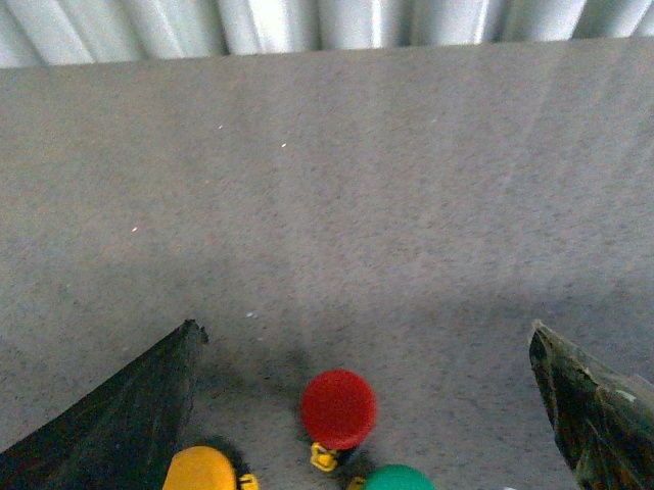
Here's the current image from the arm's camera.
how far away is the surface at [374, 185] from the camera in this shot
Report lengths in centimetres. About 38.9 cm.
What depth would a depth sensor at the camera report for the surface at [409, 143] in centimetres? It's 42.7 cm away.
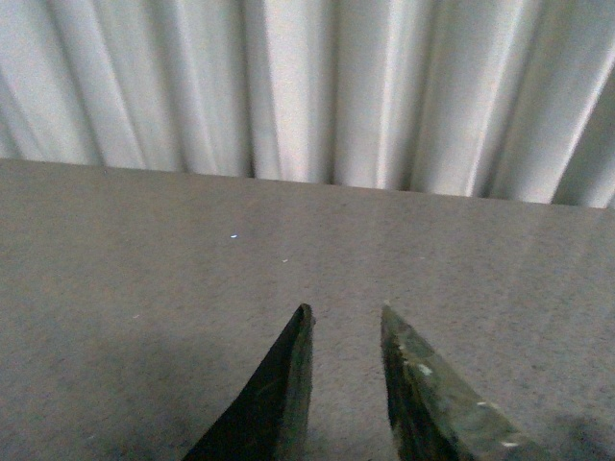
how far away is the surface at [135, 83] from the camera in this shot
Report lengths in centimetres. About 56.5 cm.
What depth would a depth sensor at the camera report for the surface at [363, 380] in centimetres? It's 33.4 cm away.
